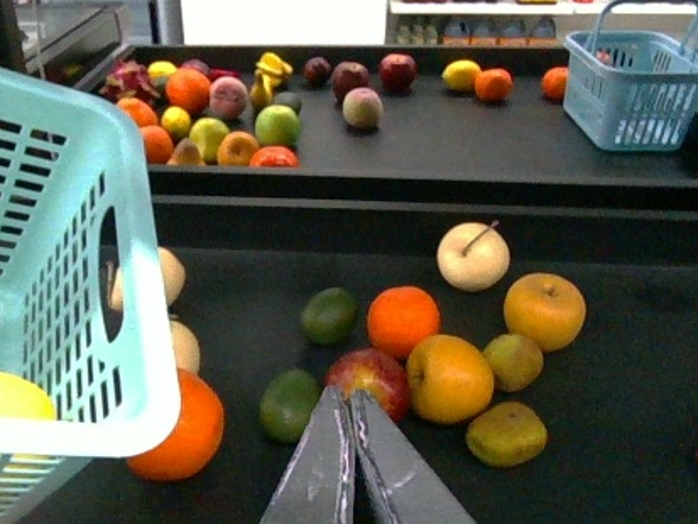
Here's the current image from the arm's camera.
- How far off is the orange-yellow fruit located at (448,376) from the lemon located at (506,433)? (Unit: cm) Round it.
- The lemon located at (506,433) and the orange-yellow fruit located at (448,376) sit about 7 centimetres from each other.
- What's the distance between the spot at (350,487) and the spot at (328,92)? (Unit: cm) Round it.
- Taking depth into account, the spot at (350,487) and the spot at (328,92) are 148 centimetres apart.
- The spot at (261,382) and the spot at (496,288): distance? (Unit: cm) Round it.
- The direct distance between the spot at (261,382) and the spot at (496,288) works out to 34 centimetres.
- Which is nearest the camera out of the lemon located at (506,433) and the spot at (328,92)?
- Depth-wise, of the lemon located at (506,433) and the spot at (328,92), the nearer is the lemon located at (506,433).
- Tell me how far into the scene the orange-yellow fruit located at (448,376) sits, measured from the camera. (Unit: cm) Round it.
- Relative to the camera, the orange-yellow fruit located at (448,376) sits at a depth of 65 centimetres.
